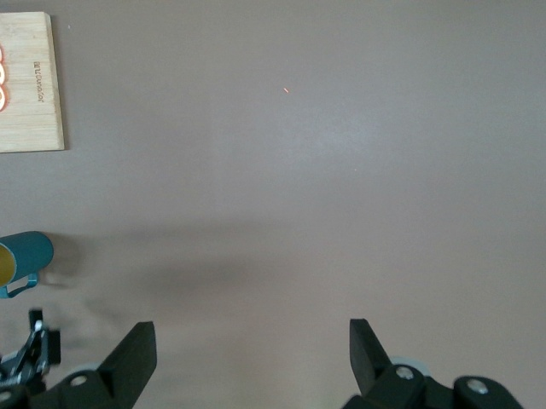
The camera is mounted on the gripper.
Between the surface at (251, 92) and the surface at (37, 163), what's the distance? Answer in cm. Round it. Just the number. 42
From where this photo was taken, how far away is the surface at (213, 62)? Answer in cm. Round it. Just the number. 59
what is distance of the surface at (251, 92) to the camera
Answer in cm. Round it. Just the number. 60
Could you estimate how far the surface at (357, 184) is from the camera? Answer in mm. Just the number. 618
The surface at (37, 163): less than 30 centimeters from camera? nope
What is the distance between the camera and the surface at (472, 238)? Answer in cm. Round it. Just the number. 63
